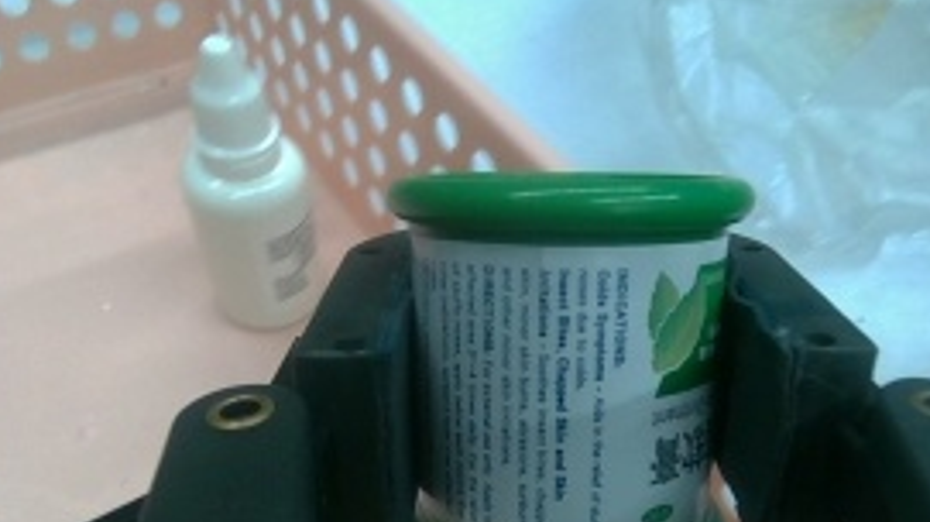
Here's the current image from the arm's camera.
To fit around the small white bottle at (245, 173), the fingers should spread 30 mm.
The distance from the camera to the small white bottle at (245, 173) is 177 mm.
